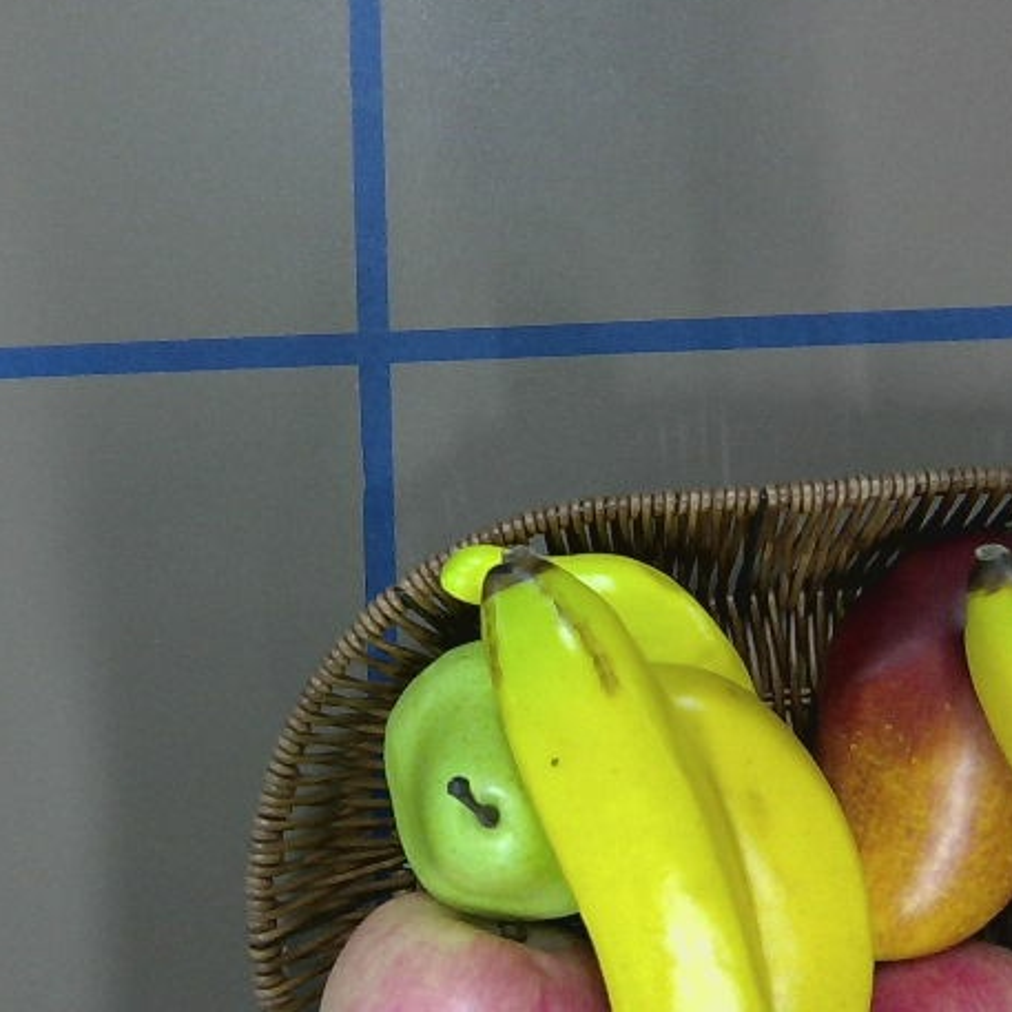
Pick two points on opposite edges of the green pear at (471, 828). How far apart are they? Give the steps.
Physical size: about 6.5 cm
Edges: (418, 676), (503, 917)
Size in the image = sqrt((503 - 418)^2 + (917 - 676)^2) = 256 px
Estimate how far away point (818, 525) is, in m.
0.286
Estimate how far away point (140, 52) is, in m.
0.327
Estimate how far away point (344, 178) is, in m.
0.325
